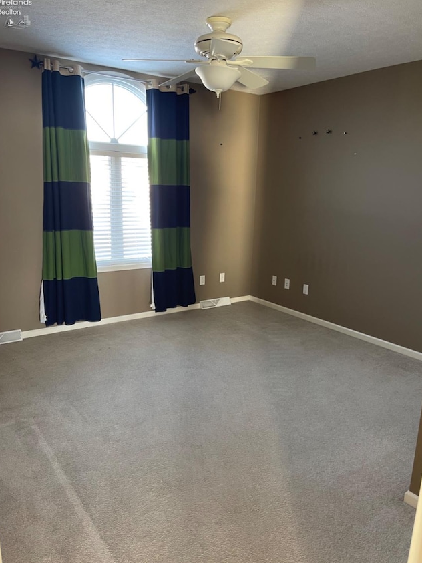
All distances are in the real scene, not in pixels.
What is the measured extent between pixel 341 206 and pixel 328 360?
5.40 ft

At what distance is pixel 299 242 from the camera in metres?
4.84

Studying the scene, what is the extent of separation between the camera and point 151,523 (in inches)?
73.4

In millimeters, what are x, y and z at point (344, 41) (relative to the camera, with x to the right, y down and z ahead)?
(1009, -1821, 3138)

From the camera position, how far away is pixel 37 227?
3.94 metres

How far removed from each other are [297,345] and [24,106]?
335cm

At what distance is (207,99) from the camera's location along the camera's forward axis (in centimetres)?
475

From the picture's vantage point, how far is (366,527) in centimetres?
186

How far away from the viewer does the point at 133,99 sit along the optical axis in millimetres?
4378

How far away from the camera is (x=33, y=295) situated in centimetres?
402

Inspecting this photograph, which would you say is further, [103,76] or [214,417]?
[103,76]

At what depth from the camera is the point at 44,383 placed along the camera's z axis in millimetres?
3141

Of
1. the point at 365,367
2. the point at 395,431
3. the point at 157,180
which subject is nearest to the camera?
the point at 395,431

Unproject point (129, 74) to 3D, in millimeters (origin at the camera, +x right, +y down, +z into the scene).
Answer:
(-838, -2120, 4242)

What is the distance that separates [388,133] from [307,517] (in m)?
3.35

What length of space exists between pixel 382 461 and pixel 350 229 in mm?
2509

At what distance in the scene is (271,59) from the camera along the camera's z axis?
8.38 ft

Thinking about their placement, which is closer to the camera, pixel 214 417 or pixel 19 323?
pixel 214 417

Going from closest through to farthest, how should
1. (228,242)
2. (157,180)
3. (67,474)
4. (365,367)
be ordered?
(67,474), (365,367), (157,180), (228,242)

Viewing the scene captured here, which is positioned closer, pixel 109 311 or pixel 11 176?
pixel 11 176

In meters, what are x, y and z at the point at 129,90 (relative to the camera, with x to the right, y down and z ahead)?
(-0.86, -2.00, 4.34)

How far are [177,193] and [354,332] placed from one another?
2428mm

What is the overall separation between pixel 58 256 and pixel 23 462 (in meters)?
2.20
